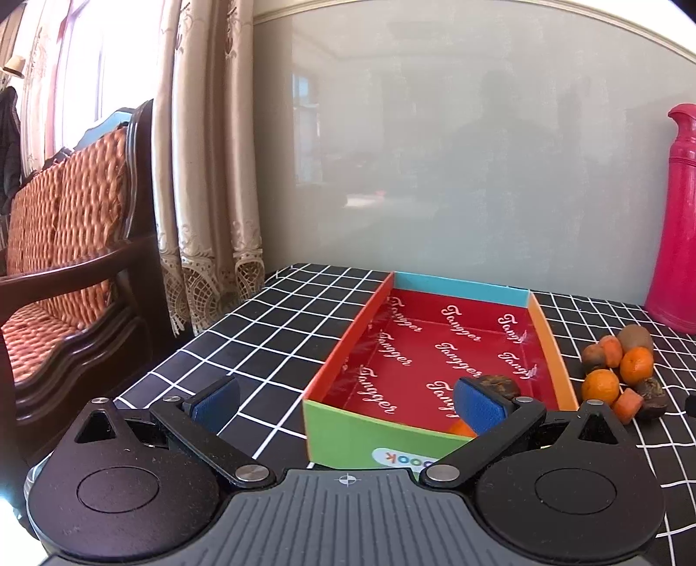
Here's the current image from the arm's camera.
Query: Please tell me the depth of pixel (567,301) as seen from the camera.
Result: Depth: 43.6 cm.
Query: Quick one: pixel (554,527) or pixel (357,218), which is farther out from the camera?
Result: Pixel (357,218) is further away.
Query: How far is pixel (329,442) from where the picture was taken?
Result: 17.9 cm.
Query: If I'm looking through this camera, how far away is pixel (199,264)?
Result: Around 54.9 cm.
Query: What distance separates pixel (572,99) from the camera?
Result: Roughly 37.0 cm.
Query: Tell me the distance from the viewpoint to pixel (189,68).
Result: Estimated at 41.8 cm.
Query: Can you measure pixel (357,218) to pixel (567,301)?
Result: Straight line: 39.9 cm.
